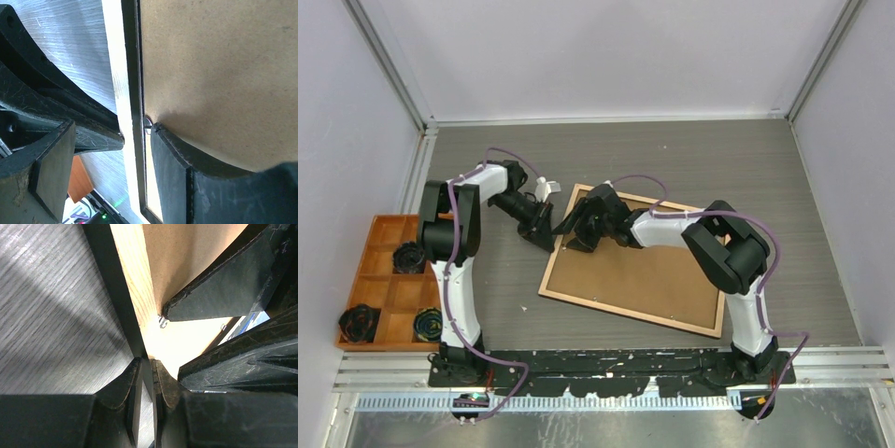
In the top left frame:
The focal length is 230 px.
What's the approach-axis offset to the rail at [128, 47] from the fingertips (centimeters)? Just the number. 1.7
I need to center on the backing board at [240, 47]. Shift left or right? right
